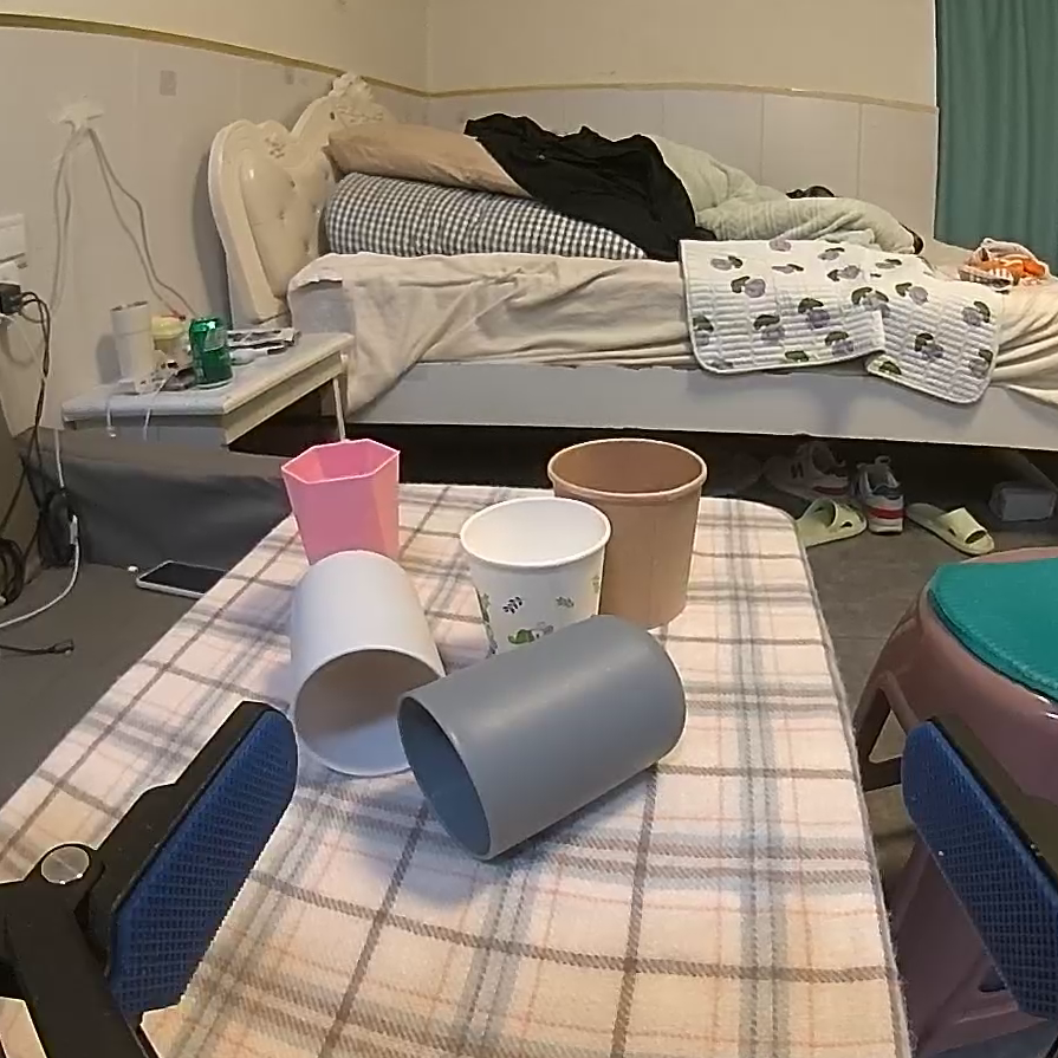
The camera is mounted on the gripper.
So which is further, the pink cup near column 343, row 488 or the grey cup near column 520, row 739?
The pink cup.
Let's figure out how wide the grey cup near column 520, row 739 is.
Around 7 cm across.
What's the range from the camera to the white cup near column 533, row 552?
Roughly 35 cm.
